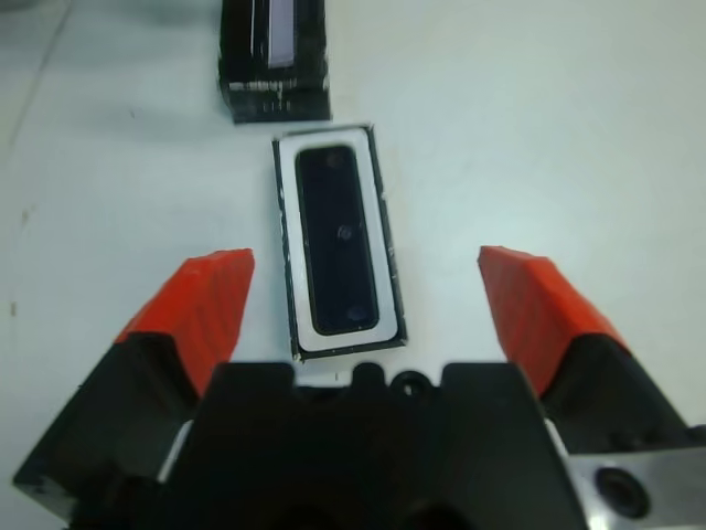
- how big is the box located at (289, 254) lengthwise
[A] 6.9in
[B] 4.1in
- B
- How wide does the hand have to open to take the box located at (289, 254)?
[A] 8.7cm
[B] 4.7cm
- B
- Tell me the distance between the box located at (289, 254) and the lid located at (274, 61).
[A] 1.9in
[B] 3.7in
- B
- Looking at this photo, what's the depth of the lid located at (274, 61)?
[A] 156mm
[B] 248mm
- A
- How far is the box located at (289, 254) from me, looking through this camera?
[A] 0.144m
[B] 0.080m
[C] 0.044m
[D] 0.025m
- A
